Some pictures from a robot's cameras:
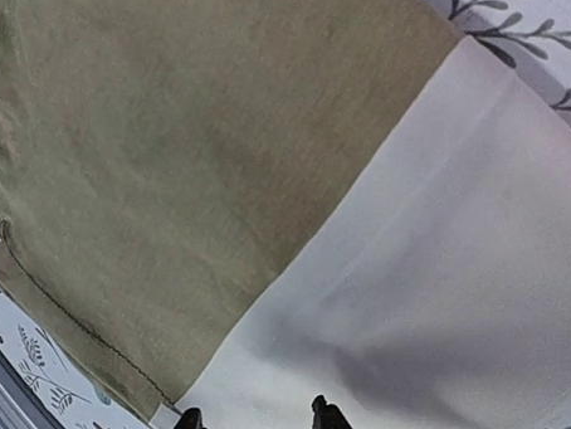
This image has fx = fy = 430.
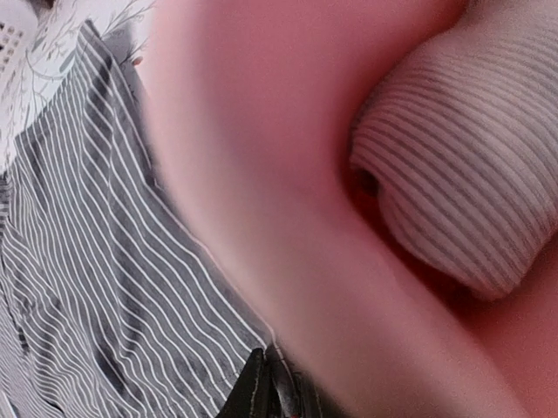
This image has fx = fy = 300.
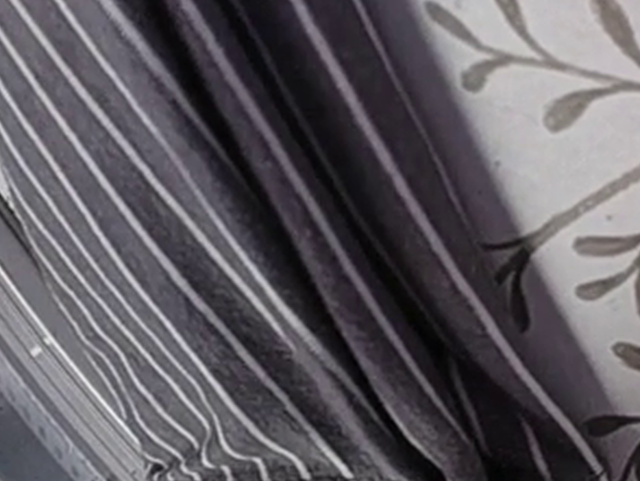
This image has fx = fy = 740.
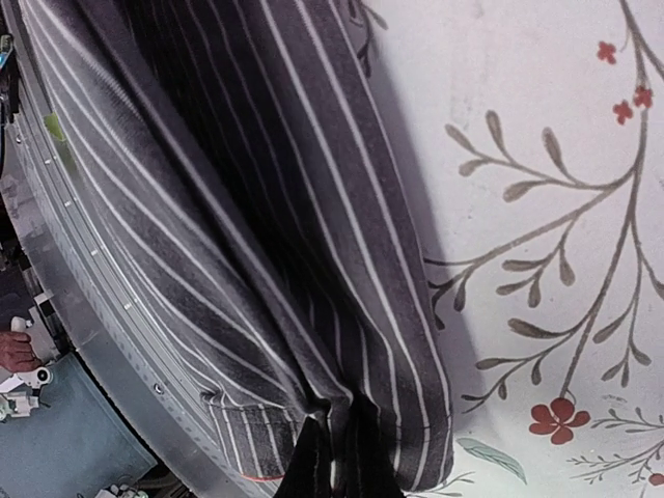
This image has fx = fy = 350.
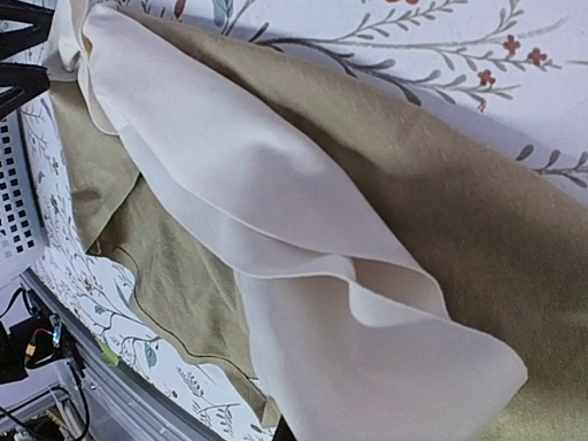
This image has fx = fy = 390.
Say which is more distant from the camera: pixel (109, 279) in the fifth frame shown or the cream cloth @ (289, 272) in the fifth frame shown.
pixel (109, 279) in the fifth frame shown
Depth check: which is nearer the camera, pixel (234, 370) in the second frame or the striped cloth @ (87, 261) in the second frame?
pixel (234, 370) in the second frame
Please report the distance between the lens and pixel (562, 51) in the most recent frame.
65 millimetres
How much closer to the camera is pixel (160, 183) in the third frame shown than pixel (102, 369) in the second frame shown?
38 millimetres
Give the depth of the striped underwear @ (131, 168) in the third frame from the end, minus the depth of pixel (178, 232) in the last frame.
-89 millimetres
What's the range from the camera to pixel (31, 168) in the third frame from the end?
98 millimetres
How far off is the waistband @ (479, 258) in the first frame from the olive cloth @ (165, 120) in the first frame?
80 millimetres
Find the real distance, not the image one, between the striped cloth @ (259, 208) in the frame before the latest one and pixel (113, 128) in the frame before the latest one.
38 millimetres
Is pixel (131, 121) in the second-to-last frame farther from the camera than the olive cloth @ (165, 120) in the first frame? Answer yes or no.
no
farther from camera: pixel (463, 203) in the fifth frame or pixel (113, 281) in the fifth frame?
pixel (113, 281) in the fifth frame
